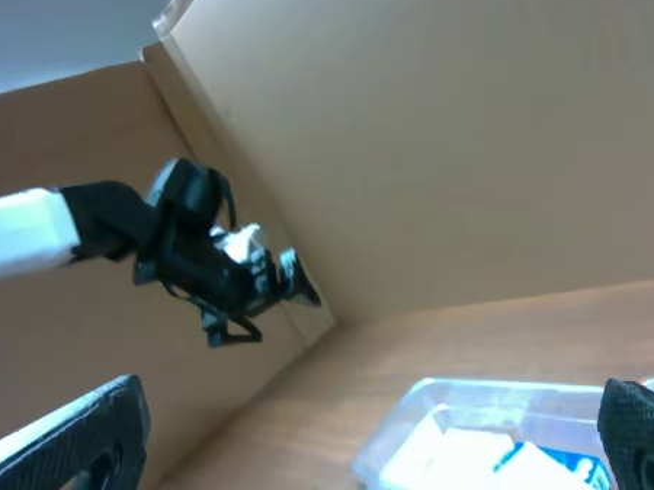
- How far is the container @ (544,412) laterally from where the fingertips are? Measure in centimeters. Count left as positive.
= -13.7
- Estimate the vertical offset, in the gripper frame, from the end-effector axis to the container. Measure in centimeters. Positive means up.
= -24.9
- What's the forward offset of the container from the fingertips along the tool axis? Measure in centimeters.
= 23.7
